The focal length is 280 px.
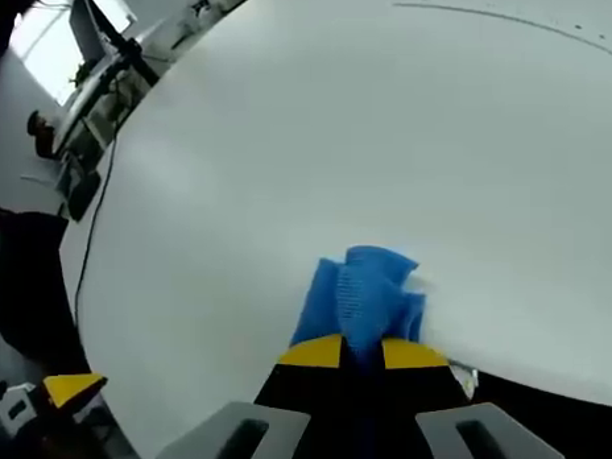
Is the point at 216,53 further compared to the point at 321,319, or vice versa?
the point at 216,53

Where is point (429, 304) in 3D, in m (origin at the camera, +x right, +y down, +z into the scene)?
(0.062, 0.039, 0.129)

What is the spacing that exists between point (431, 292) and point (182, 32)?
5118 millimetres

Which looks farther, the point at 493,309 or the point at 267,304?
the point at 267,304

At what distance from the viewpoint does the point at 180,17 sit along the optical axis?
323.3cm

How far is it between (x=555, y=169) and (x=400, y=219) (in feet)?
0.365

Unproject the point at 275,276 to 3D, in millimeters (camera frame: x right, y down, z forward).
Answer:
(-20, 30, 174)

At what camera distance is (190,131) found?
29.8 cm

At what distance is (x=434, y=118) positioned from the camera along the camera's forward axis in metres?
0.171

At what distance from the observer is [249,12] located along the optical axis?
45.3 centimetres

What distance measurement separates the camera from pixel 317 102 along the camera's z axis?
8.84 inches

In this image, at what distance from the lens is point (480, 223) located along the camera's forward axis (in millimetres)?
132

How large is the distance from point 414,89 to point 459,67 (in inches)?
1.95

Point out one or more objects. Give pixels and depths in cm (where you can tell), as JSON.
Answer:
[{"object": "mirror", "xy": [570, 438]}, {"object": "table", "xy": [464, 115], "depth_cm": 16.1}, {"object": "cloth", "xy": [359, 290], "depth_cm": 11.0}]

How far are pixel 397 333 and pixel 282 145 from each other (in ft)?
0.549

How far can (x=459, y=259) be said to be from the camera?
131mm

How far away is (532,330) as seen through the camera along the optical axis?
99 millimetres
